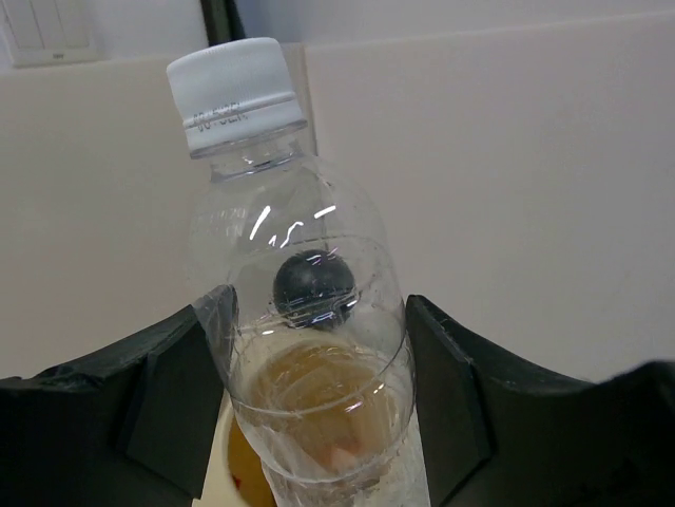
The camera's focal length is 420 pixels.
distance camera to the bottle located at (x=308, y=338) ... 12.2 centimetres
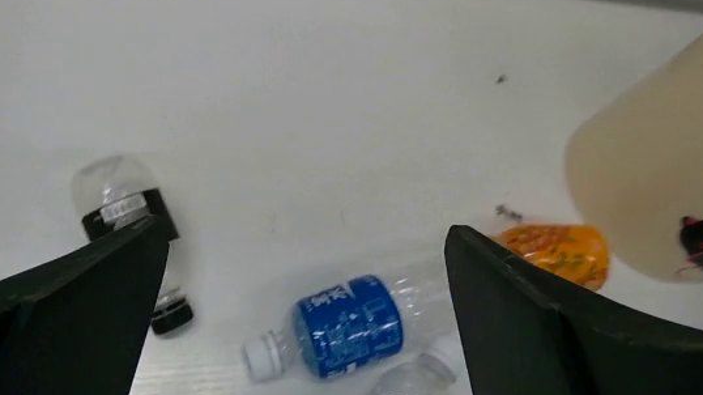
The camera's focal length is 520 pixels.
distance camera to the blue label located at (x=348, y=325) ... 36.7 centimetres
